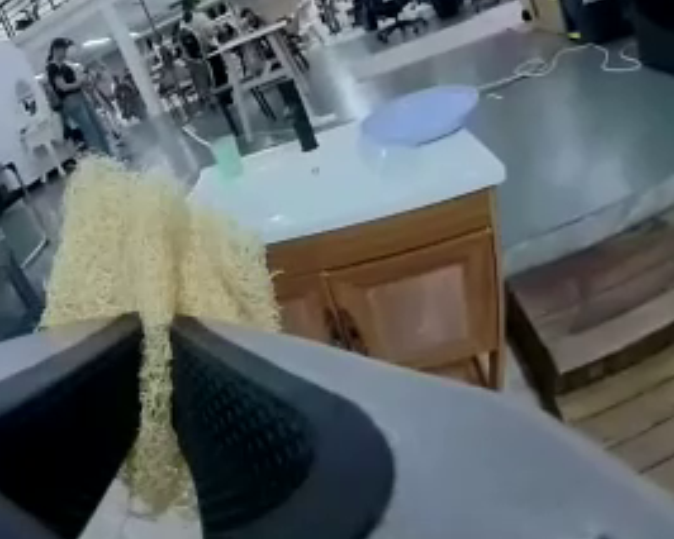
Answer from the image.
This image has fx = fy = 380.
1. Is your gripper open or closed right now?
It is closed around a yellowish, fibrous object.
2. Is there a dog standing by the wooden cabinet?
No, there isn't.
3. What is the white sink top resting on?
A wooden cabinet.
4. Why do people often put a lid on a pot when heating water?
A lid traps heat and steam, so the water boils faster.
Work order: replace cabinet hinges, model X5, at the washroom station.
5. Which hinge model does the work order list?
The work order lists model X5.
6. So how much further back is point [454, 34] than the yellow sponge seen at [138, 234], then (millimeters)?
3288
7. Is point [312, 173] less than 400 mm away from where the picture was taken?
nope
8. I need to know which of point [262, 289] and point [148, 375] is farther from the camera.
point [262, 289]
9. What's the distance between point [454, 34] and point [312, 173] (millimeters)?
3441
